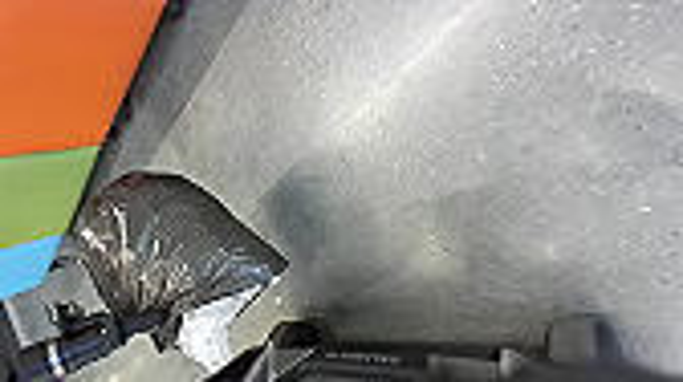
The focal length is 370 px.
Find the distance between the point at (510, 46) and the point at (229, 302). Use centimetres. Round it. Tell me briefly.
=> Around 58 centimeters.
What is the distance between the camera and the point at (254, 363), in centimetres? Round it. Tell me briefly.
=> 10 centimeters or so.
Would you say the point at (506, 160) is behind the point at (347, 87), depth-wise, from the camera's view?
=> no
Let me check the distance from the point at (534, 46) to the point at (347, 87). Use centimetres. Round it. Tell me briefly.
=> Just about 32 centimeters.
Find the real distance, not the image one, between the point at (506, 160) and the point at (254, 363). Use centimetres. Round it. Tell me briefly.
=> That's roughly 56 centimeters.
If I'm looking through this camera, how far away is the point at (229, 302), in centimetres? Round it. Tell me briefly.
=> The camera is 59 centimeters from the point at (229, 302).
i need the depth for the point at (526, 79)
Use centimetres. Round it. Tell me briefly.
=> 53 centimeters.
what depth is the point at (534, 46) at
Use centimetres. Round it. Tell me briefly.
=> 52 centimeters or so.
